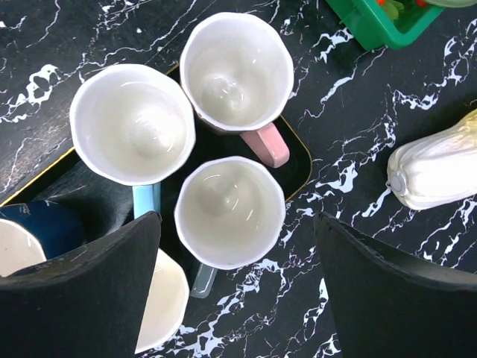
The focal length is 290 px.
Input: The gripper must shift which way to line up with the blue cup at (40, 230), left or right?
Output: left
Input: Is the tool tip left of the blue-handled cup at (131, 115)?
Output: No.
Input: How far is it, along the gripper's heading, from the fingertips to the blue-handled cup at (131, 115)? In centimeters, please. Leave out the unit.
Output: 8.8
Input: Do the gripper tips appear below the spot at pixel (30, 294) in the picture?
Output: No.
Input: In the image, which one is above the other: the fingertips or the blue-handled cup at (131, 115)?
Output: The blue-handled cup at (131, 115).
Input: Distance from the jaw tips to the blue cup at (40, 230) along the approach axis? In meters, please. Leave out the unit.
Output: 0.024
